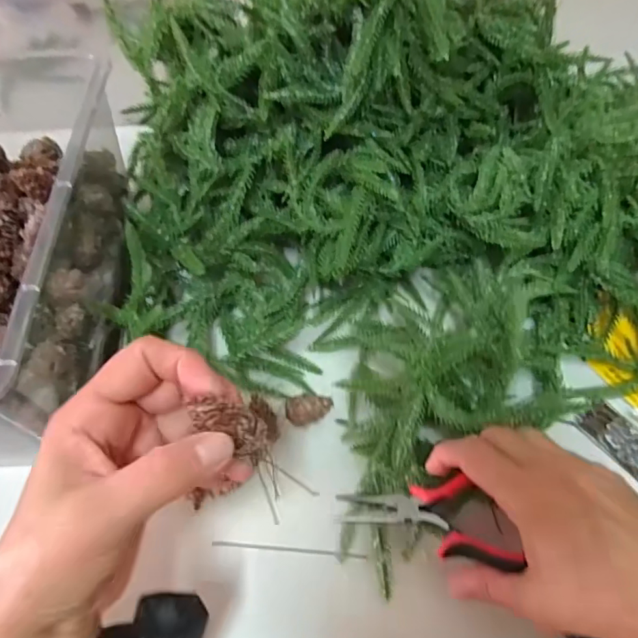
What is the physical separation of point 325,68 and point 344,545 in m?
0.348

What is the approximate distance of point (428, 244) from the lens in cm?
37.3

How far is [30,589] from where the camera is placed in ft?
0.607

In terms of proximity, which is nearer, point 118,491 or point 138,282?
point 118,491

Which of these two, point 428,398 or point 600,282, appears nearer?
point 428,398

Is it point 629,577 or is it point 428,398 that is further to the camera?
point 428,398

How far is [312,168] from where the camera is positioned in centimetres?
37.5

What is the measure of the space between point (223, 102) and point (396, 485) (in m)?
0.296

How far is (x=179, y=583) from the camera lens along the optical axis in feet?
1.045

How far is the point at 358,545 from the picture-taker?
0.325 m

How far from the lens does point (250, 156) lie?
1.304ft

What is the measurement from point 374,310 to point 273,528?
0.187 metres

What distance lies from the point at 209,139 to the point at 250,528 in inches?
10.86

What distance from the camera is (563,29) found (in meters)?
0.853

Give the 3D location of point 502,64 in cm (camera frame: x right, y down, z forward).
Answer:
(15.9, -22.1, 43.1)

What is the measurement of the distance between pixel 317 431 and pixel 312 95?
0.251 metres

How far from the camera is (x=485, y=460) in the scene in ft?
0.924

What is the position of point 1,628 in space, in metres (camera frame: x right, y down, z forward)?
(-0.120, 0.117, 0.188)

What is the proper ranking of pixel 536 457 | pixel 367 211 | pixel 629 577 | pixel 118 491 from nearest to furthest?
pixel 118 491 → pixel 629 577 → pixel 536 457 → pixel 367 211

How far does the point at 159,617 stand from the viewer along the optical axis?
228 millimetres

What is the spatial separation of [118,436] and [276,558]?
0.533 ft

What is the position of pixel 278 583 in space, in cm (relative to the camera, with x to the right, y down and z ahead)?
(-2.7, 17.3, 32.4)

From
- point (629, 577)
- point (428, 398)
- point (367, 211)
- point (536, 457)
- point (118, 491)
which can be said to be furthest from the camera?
point (367, 211)
